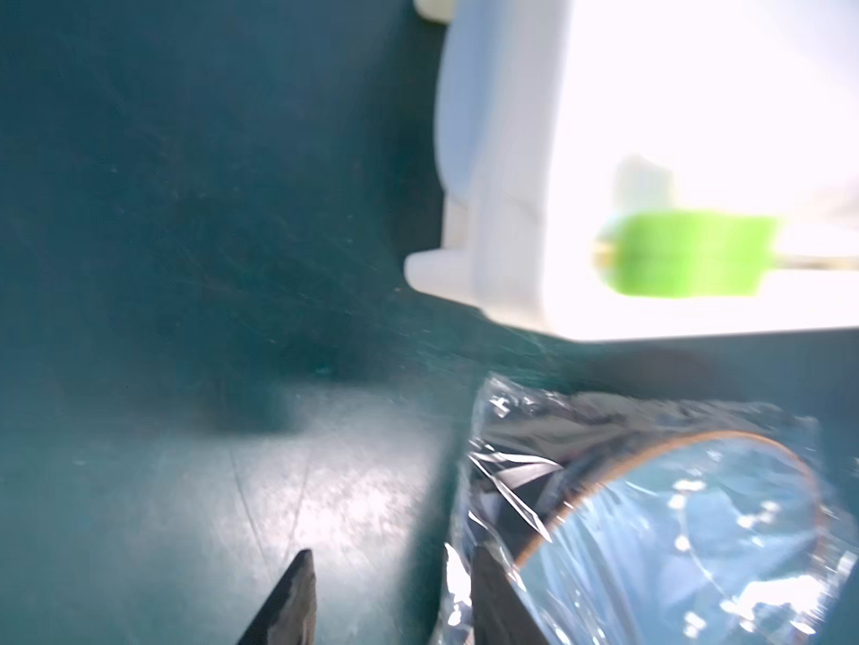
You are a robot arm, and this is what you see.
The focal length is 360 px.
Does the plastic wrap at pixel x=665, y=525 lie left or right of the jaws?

right

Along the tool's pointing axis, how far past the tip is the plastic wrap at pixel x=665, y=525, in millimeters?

36

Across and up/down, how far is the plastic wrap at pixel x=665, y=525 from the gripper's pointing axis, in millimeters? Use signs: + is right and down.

111, 43

